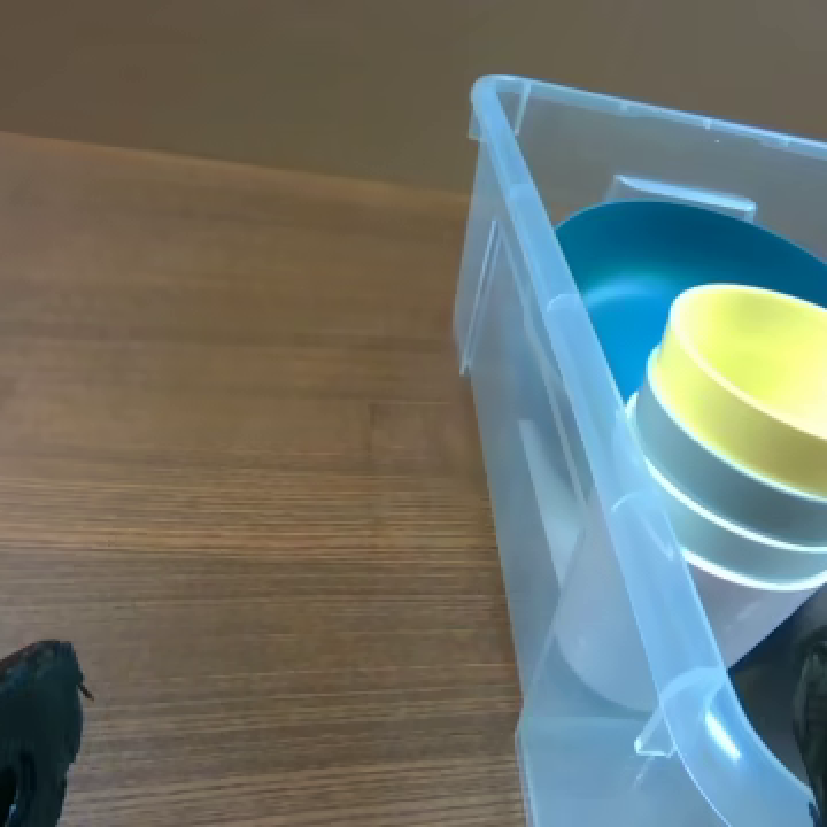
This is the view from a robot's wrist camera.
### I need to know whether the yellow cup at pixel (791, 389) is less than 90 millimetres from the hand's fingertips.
no

